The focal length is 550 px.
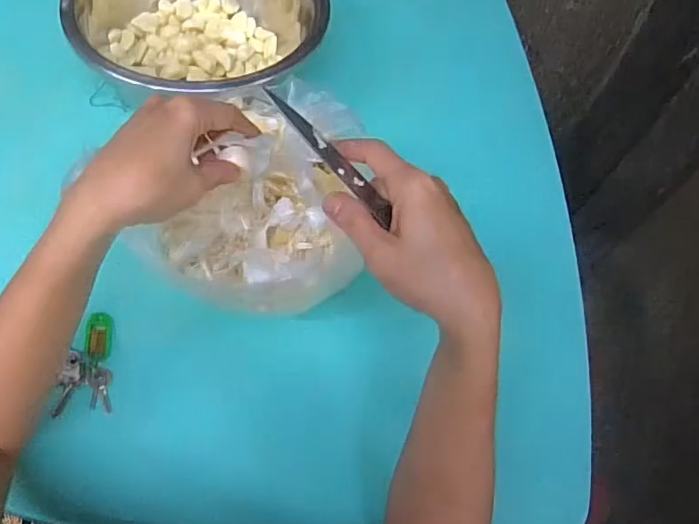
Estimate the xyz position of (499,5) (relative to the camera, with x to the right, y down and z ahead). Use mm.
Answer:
(254, -361, 748)

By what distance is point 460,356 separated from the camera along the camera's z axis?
1.008 feet

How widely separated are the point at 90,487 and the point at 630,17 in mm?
1227

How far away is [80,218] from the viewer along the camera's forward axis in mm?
271

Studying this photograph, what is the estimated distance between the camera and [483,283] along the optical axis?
30.3 cm

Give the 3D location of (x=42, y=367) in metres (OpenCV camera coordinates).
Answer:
(-0.178, 0.069, 0.288)

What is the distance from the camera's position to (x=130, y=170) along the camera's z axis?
27.8cm

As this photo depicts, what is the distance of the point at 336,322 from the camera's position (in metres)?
0.466

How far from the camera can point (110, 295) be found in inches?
17.47

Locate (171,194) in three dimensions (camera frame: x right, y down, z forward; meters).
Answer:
(-0.102, -0.038, 0.301)

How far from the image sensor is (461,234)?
0.304 meters

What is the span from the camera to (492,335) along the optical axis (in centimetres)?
31.0

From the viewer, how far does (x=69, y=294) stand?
28.2 cm
